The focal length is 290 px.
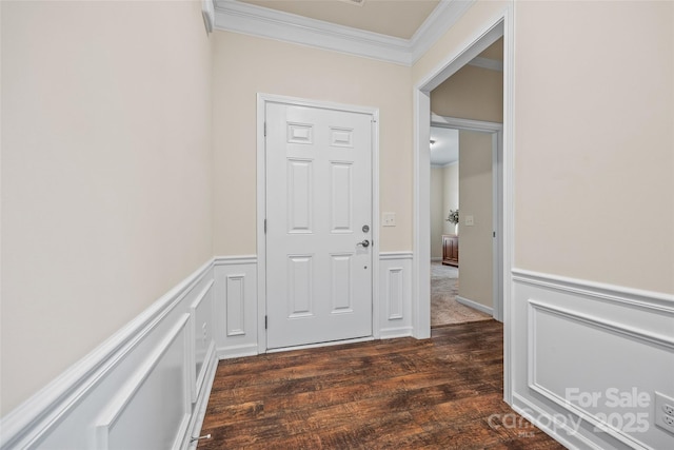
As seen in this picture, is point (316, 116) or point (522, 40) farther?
point (316, 116)

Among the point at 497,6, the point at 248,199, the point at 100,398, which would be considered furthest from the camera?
the point at 248,199

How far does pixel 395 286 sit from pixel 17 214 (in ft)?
8.37

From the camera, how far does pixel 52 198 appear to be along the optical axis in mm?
505

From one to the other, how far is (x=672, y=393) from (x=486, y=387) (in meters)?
0.95

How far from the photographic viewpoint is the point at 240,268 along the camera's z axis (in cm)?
233

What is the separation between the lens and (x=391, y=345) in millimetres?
2516

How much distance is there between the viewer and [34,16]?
0.47 m

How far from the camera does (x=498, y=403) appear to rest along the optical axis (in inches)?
66.9

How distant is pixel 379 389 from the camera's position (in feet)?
6.03

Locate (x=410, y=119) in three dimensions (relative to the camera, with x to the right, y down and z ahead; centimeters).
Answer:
(68, -98, 272)

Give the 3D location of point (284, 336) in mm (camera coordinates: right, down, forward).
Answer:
(-430, 922, 2426)

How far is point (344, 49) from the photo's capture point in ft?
8.31

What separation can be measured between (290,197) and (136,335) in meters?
1.72

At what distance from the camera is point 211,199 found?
2160mm

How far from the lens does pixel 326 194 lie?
98.0 inches

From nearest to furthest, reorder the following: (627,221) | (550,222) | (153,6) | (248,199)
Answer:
(153,6)
(627,221)
(550,222)
(248,199)

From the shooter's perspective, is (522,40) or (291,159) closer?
(522,40)

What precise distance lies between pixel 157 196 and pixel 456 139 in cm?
620

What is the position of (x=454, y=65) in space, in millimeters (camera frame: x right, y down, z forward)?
(892, -1208, 2232)

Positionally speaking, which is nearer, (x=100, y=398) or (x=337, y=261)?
(x=100, y=398)

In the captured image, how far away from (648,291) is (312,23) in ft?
8.73

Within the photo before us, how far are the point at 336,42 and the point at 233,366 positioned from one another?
272cm
